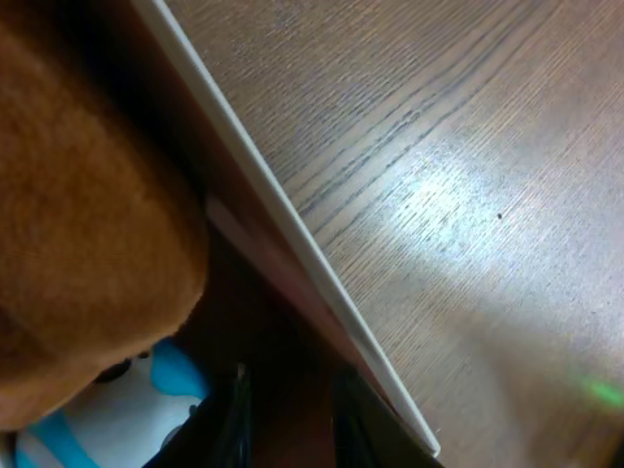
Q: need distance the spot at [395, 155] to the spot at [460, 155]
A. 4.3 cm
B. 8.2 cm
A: A.
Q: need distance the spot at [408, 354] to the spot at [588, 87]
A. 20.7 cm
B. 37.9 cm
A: A.
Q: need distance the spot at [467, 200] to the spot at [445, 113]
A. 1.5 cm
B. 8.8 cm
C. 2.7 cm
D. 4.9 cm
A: D.
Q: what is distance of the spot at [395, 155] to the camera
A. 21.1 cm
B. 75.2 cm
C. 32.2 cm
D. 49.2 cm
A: A.
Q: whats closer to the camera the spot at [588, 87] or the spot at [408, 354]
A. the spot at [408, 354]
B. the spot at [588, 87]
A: A.
